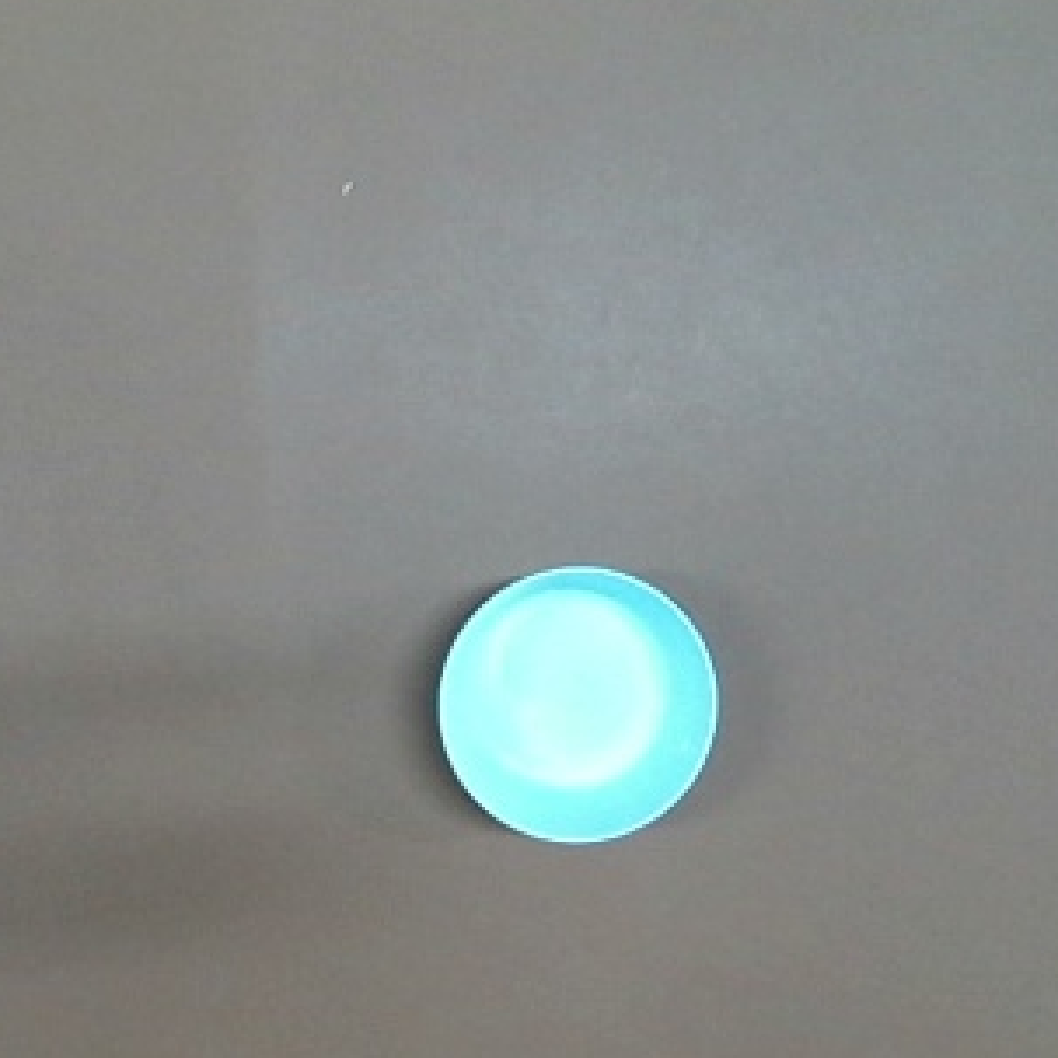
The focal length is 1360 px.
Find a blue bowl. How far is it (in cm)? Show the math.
Pixel: (577, 703)
Edges: (438, 705), (721, 705)
Size in the image = 721 - 438 = 283 px
Real size ~ 12.4 cm
Distance from the camera = focal length * real size / size in the image = 1360 * 12.4 / 283 = 59.6 cm
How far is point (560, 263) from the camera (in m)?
0.597
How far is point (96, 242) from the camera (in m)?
0.595
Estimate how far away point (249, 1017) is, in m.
0.635
